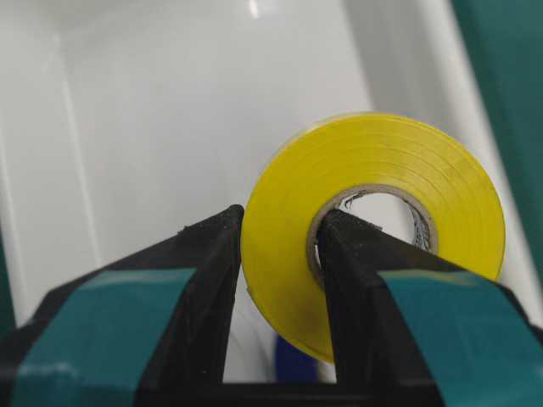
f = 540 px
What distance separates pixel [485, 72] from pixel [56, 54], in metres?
Approx. 0.223 m

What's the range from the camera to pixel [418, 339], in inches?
Approx. 3.4 in

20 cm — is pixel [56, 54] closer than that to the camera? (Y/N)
N

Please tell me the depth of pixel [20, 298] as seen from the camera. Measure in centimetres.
Approx. 25.1 cm

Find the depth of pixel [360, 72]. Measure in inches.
Approx. 9.6 in

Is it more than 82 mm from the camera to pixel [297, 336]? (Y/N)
Y

